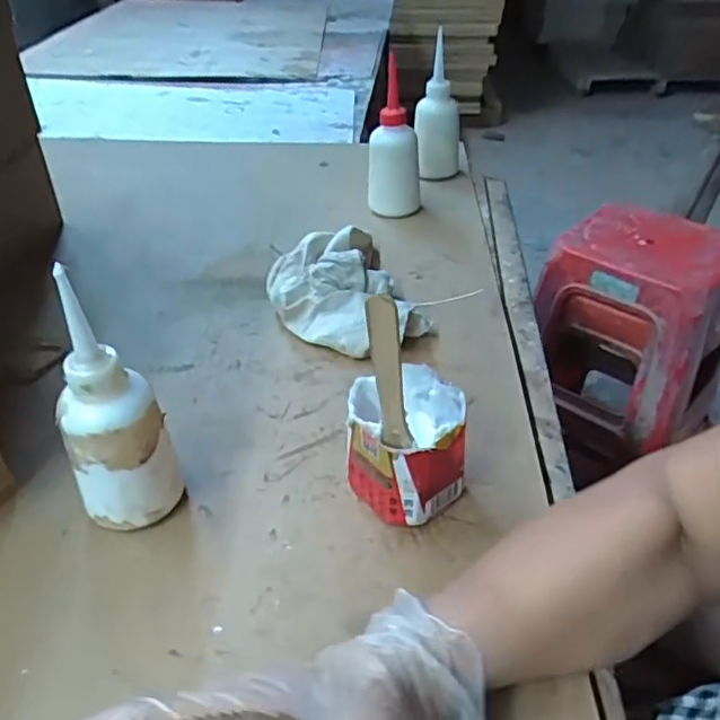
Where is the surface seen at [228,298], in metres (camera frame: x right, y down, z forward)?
(-0.128, -0.060, 0.622)

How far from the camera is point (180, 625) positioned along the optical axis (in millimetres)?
356

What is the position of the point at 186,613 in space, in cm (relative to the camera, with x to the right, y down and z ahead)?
(-9.8, 14.4, 36.3)

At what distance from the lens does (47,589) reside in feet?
1.229

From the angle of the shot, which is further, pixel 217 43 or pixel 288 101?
pixel 217 43

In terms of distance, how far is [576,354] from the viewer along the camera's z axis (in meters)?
1.552

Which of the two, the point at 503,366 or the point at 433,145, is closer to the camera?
the point at 503,366

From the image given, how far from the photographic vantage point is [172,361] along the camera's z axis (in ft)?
1.788

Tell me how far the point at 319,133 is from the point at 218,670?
3.594ft

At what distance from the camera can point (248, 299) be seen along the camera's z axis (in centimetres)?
61.5

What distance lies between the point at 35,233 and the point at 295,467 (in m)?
0.472

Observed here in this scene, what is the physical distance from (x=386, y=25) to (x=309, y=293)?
7.864ft

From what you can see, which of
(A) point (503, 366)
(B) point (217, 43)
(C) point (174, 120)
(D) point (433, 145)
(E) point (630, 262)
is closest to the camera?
(A) point (503, 366)

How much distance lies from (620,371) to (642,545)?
1372mm

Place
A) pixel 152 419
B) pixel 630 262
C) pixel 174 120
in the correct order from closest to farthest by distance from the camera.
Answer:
1. pixel 152 419
2. pixel 630 262
3. pixel 174 120

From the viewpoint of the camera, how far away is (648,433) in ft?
3.735

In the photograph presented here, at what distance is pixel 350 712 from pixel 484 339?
386 mm

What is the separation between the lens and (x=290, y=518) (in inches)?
16.38

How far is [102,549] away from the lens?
39.4 centimetres

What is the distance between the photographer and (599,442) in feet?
3.789

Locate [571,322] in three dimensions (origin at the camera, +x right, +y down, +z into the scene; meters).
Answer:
(0.377, -0.067, 1.138)

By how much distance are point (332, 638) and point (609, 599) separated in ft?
0.483

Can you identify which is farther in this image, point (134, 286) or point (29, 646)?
point (134, 286)
